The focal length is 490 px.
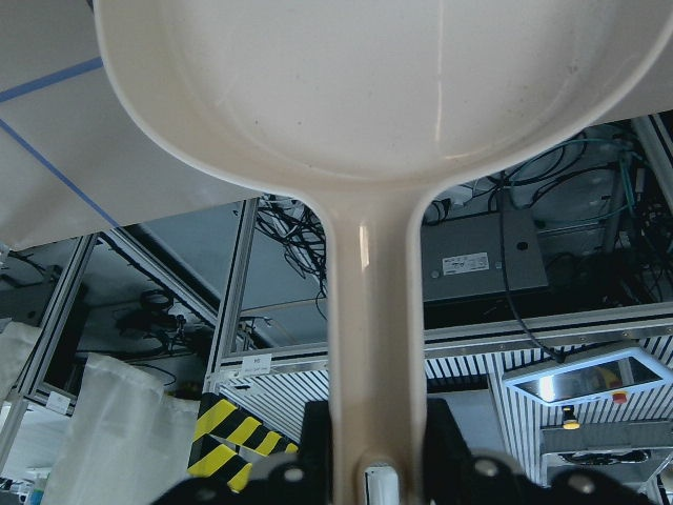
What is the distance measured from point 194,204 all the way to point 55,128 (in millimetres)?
206

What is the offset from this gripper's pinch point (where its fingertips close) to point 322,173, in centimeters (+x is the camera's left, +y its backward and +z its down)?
(1.9, -4.8, -9.1)

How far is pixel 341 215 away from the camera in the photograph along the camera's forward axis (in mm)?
163

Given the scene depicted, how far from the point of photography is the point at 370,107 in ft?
0.73

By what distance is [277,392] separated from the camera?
1.16 meters

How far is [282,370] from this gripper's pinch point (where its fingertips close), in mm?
954

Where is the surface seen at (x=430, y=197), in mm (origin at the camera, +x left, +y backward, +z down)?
(-30, -162, -18)

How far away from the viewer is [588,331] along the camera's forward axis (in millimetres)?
933

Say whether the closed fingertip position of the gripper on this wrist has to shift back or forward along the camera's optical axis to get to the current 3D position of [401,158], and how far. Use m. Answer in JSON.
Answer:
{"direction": "forward", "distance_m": 0.058}

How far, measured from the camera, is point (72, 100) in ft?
1.91

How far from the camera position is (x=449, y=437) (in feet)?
0.43

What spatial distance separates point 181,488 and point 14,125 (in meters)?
0.67

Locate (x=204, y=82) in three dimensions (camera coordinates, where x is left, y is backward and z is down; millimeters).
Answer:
(60, -220, -76)

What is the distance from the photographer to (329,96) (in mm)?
223

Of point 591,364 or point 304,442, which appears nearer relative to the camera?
point 304,442

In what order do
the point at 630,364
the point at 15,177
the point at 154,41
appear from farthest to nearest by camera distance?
the point at 630,364
the point at 15,177
the point at 154,41

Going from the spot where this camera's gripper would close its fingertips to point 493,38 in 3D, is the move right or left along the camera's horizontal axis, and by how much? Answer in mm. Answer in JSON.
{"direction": "right", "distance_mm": 55}

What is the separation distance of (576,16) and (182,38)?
6.57 inches

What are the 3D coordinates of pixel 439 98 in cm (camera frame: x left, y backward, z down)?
(-4.5, -21.8, -6.9)

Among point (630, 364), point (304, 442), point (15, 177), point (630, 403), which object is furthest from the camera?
point (630, 403)

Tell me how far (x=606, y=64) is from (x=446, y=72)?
0.06 meters

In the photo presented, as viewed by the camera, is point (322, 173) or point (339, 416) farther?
point (322, 173)

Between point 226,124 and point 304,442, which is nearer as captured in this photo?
point 304,442

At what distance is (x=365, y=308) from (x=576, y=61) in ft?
0.46

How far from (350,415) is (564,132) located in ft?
0.38

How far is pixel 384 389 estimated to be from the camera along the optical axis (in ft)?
0.49

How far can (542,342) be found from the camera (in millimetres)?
958
